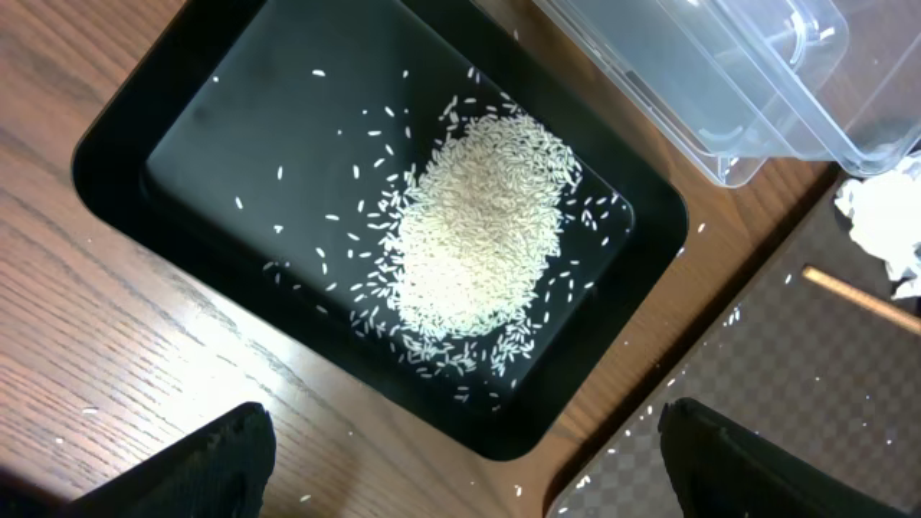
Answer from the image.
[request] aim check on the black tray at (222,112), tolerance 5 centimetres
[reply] Nope
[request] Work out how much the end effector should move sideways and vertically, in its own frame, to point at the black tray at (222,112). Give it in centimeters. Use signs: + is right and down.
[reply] (-12.8, -3.4)
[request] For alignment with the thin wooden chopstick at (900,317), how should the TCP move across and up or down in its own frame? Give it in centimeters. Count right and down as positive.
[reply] (34.3, 12.8)
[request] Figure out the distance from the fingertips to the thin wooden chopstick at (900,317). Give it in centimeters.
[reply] 43.7
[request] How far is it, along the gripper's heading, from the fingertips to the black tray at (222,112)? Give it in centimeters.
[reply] 18.5
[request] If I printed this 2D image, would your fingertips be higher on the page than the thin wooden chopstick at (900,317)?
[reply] Nope
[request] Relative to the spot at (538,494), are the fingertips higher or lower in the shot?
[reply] Higher
